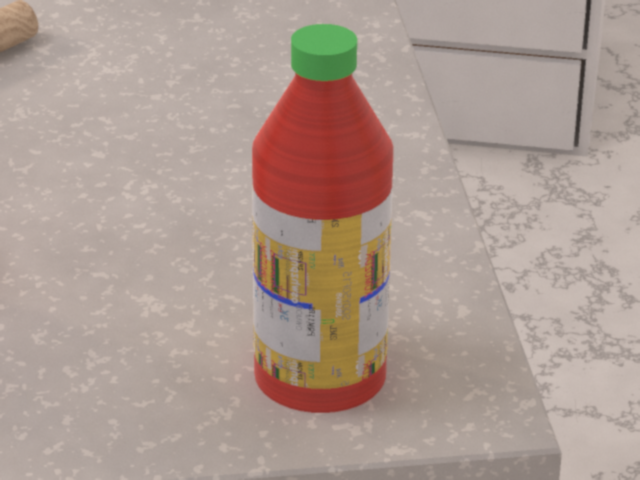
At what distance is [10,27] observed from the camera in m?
1.312

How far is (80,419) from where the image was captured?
1017mm

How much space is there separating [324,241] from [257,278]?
5.1cm

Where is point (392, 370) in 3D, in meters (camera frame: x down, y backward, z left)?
(0.065, -1.052, -0.036)

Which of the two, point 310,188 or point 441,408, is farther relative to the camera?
point 441,408

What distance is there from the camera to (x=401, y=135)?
4.081 ft

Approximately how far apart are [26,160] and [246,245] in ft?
0.512

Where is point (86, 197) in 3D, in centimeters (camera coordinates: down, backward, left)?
(-2.4, -118.4, 13.1)

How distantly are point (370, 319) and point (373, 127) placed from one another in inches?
3.87

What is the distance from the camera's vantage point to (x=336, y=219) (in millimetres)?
961

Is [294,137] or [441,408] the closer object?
[294,137]

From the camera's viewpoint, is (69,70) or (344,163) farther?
(69,70)

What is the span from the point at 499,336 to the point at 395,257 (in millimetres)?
88

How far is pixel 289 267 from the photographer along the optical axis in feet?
3.214

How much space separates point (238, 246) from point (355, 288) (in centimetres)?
16.9

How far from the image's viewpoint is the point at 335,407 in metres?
1.022

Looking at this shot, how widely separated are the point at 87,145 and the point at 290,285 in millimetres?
285

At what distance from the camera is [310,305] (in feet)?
3.240

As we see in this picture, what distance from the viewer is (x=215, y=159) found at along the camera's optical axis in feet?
4.000

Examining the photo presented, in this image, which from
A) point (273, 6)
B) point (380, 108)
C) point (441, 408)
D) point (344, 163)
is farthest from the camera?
point (273, 6)

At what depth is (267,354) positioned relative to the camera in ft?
3.341

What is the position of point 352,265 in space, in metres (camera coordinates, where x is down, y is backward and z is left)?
(0.012, -0.979, -0.015)

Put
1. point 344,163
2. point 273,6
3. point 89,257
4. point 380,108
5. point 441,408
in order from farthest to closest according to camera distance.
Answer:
point 273,6, point 380,108, point 89,257, point 441,408, point 344,163
